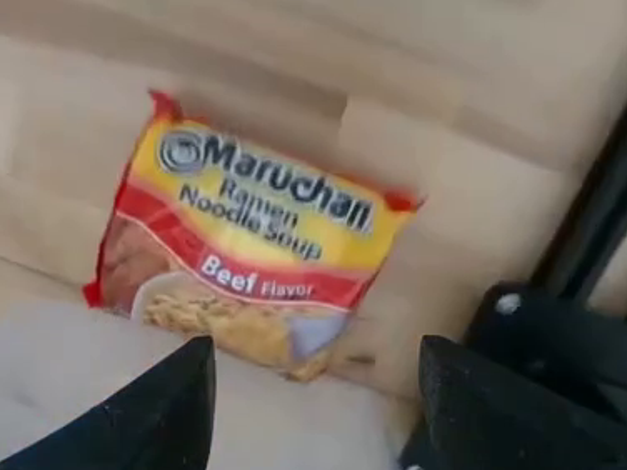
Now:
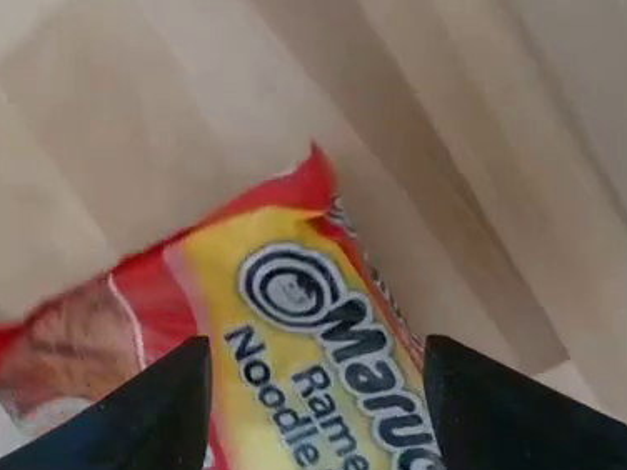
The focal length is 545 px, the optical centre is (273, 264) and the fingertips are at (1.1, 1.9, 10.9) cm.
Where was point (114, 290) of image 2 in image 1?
[121, 215]
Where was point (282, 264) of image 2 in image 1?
[168, 142]
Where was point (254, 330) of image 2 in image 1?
[188, 185]
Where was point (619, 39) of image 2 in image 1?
out of view
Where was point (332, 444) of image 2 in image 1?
[260, 210]
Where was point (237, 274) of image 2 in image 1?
[159, 163]
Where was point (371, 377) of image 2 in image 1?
[246, 164]
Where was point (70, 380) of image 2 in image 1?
[136, 273]
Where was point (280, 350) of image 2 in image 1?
[205, 185]
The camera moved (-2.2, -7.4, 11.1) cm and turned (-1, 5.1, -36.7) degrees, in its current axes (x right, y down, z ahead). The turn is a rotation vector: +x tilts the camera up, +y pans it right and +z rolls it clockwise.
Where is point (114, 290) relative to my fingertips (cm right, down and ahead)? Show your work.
Match in image 1: (121, 215)
Lens distortion: small
Corrected for the turn = (121, 215) rotated by (1, -5.1, 36.7) degrees = (135, 106)
Shift in y = 106 - 290 = -184 px
Pixels from centre = 106 - 264 = -158 px
Depth = (focal length · move down - pixels from centre · move ahead) / shift = (545 · (-7.4) - (-158) · 11.1) / (-184) = (-4033 - (-1753.8)) / (-184) = -2279.2 / (-184) = 12.4 cm
Right of the camera = (x - centre x) · depth / focal length = (114 - 273) · 12.4 / 545 = -3.6 cm
Down from the camera = (y - centre y) · depth / focal length = (290 - 264) · 12.4 / 545 = 0.6 cm
From the fingertips = (right, down, depth) - fingertips = (-3.6, 0.6, 12.4) - (1.1, 1.9, 10.9) = (-4.7, -1.3, 1.5) cm
Between the fingers? no
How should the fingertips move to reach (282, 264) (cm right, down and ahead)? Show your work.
Match in image 1: (168, 142)
Lens distortion: small
Corrected for the turn = (168, 142) rotated by (1, -5.1, 36.7) degrees = (219, 76)
Shift in y = 76 - 264 = -188 px
Pixels from centre = 76 - 264 = -188 px
Depth = (focal length · move down - pixels from centre · move ahead) / shift = (545 · (-7.4) - (-188) · 11.1) / (-188) = (-4033 - (-2086.8)) / (-188) = -1946.2 / (-188) = 10.4 cm
Right of the camera = (x - centre x) · depth / focal length = (282 - 273) · 10.4 / 545 = 0.2 cm
Down from the camera = (y - centre y) · depth / focal length = (264 - 264) · 10.4 / 545 = 0.0 cm
From the fingertips = (right, down, depth) - fingertips = (0.2, 0.0, 10.4) - (1.1, 1.9, 10.9) = (-0.9, -1.9, -0.5) cm
Between the fingers? no
